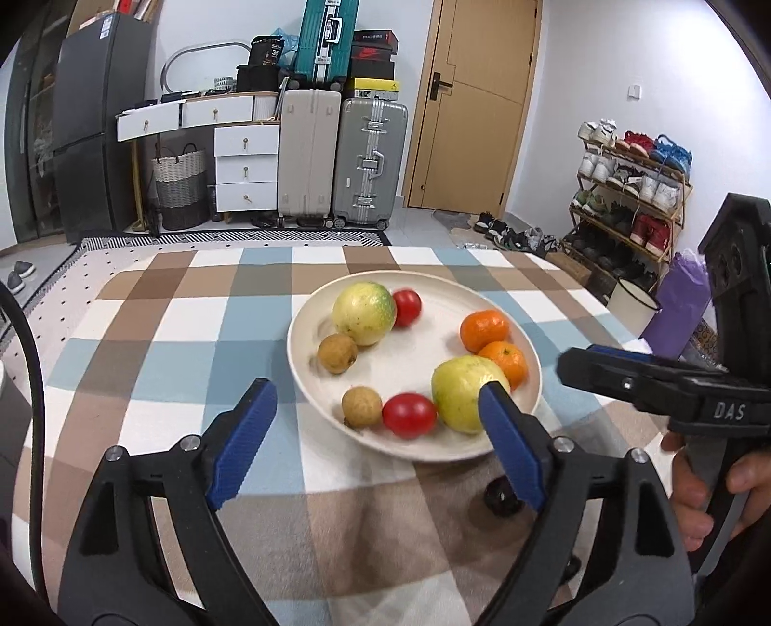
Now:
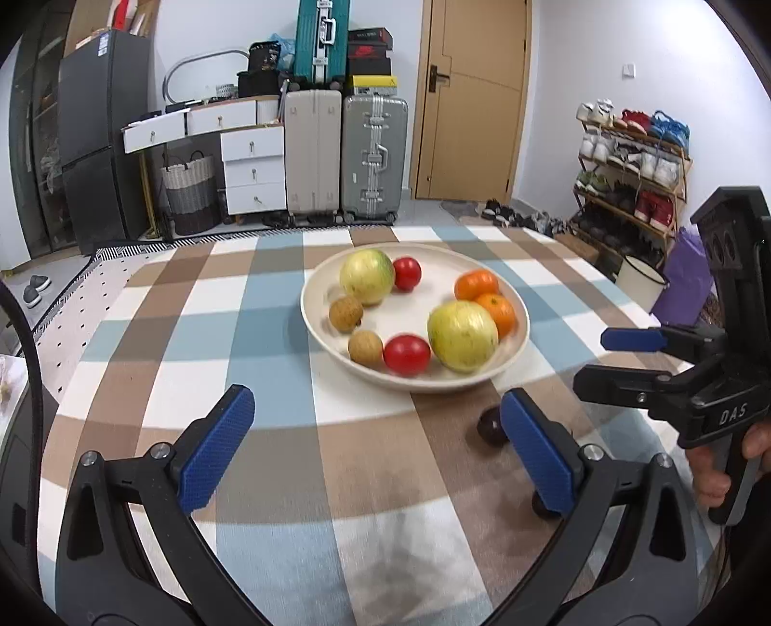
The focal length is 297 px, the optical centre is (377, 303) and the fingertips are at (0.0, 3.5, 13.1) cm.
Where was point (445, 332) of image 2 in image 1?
[454, 397]
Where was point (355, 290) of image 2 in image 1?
[350, 331]
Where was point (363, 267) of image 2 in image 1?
[360, 305]
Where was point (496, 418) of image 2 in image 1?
[503, 489]
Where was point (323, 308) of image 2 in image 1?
[312, 345]
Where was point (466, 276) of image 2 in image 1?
[475, 317]
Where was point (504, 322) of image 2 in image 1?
[516, 376]
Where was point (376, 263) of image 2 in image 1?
[376, 301]
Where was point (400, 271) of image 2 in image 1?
[400, 306]
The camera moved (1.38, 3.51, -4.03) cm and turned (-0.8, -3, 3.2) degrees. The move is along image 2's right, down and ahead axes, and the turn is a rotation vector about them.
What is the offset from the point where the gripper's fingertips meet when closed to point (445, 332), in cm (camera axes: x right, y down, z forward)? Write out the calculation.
In image 1: (454, 397)
Lens distortion: small
Corrected for the turn = (454, 397) rotated by (0.8, 3, -3.2) degrees = (476, 389)
Parallax in y = 389 - 332 = 57 px
Pixels from centre = 389 - 303 = 86 px
Depth = (focal length · move down - pixels from centre · move ahead) / parallax = (297 · 3.51 - 86 · (-4.03)) / 57 = (1042.47 - (-346.58)) / 57 = 1389.05 / 57 = 24.4 cm
Right of the camera ≈ 5.7 cm
Down from the camera ≈ 2.5 cm
Offset = (right, down, depth) - fingertips = (5.7, 2.5, 24.4) - (0.0, 3.5, 13.1) = (5.7, -1.0, 11.3) cm
Between the fingers? no
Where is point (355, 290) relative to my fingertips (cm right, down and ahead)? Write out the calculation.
In image 1: (350, 331)
Lens distortion: small
Corrected for the turn = (350, 331) rotated by (0.8, 3, -3.2) degrees = (367, 328)
Parallax in y = 328 - 290 = 38 px
Pixels from centre = 328 - 303 = 25 px
Depth = (focal length · move down - pixels from centre · move ahead) / parallax = (297 · 3.51 - 25 · (-4.03)) / 38 = (1042.47 - (-100.75)) / 38 = 1143.22 / 38 = 30.1 cm
Right of the camera = (x - centre x) · depth / focal length = (355 - 377) · 30.1 / 297 = -2.2 cm
Down from the camera = (y - centre y) · depth / focal length = (290 - 303) · 30.1 / 297 = -1.3 cm
Offset = (right, down, depth) - fingertips = (-2.2, -1.3, 30.1) - (0.0, 3.5, 13.1) = (-2.2, -4.8, 17.0) cm
Between the fingers? no
